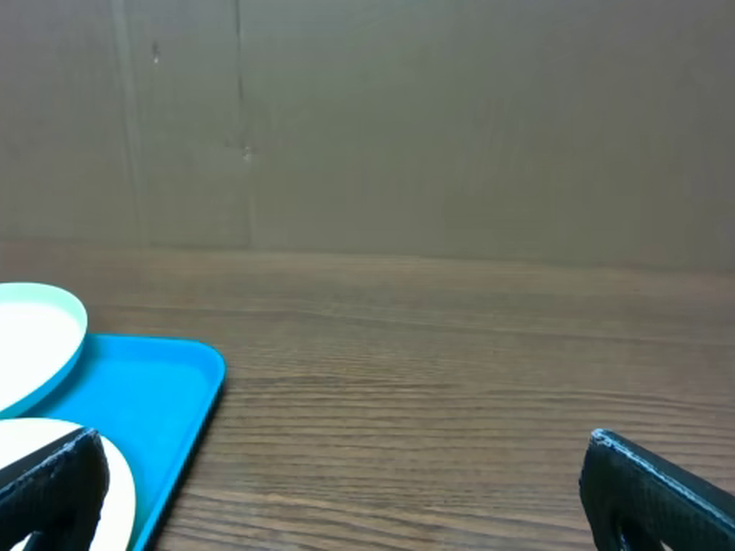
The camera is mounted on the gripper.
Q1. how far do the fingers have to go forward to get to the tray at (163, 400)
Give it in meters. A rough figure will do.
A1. About 0.23 meters.

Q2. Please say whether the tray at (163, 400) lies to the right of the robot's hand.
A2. No.

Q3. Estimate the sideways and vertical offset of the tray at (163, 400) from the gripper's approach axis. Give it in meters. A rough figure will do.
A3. Left 0.14 meters, down 0.17 meters.

